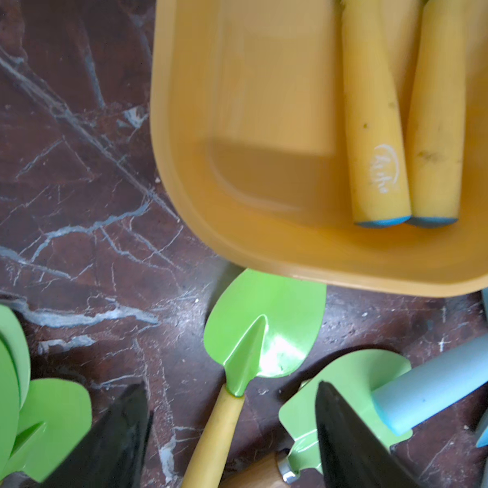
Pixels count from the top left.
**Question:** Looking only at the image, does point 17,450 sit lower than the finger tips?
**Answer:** Yes

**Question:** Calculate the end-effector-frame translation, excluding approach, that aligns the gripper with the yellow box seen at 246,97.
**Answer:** Right by 0.9 centimetres; up by 8.7 centimetres

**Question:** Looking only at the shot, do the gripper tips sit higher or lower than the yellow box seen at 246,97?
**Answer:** Lower

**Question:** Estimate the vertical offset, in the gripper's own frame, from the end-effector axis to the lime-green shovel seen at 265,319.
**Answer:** Down by 3.1 centimetres

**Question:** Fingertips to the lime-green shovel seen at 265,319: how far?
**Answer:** Approximately 8.1 centimetres

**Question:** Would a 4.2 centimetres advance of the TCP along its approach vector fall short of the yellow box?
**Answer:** Yes

